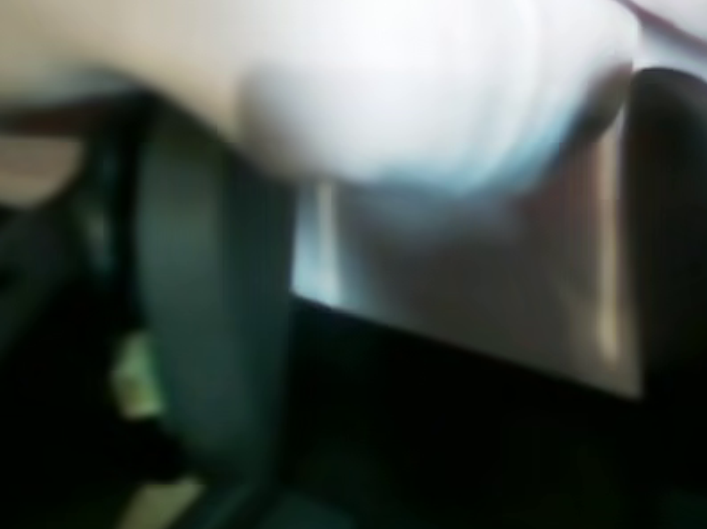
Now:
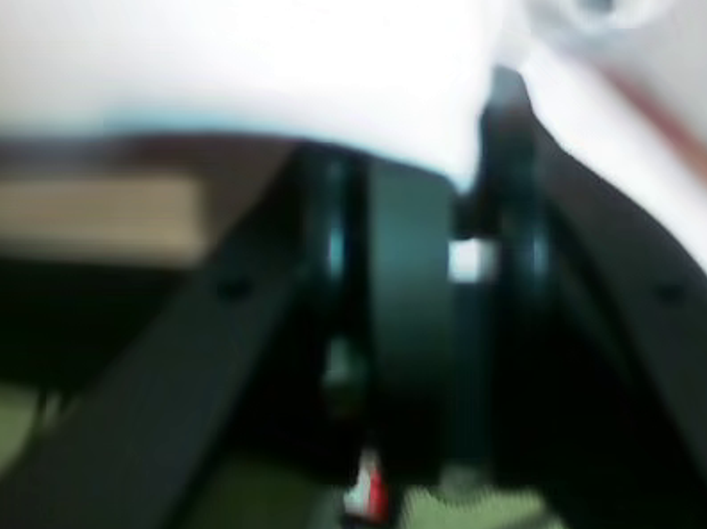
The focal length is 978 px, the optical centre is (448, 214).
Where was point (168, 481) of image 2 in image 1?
on the gripper
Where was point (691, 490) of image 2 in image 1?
on the gripper
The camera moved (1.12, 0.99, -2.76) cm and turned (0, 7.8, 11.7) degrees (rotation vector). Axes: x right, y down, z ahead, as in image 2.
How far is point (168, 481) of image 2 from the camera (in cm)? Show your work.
In image 1: it moves with the camera, so can't triangulate
Estimated depth ≈ 6.6 cm
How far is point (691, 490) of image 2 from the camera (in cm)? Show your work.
In image 1: it moves with the camera, so can't triangulate
Estimated depth ≈ 6.7 cm
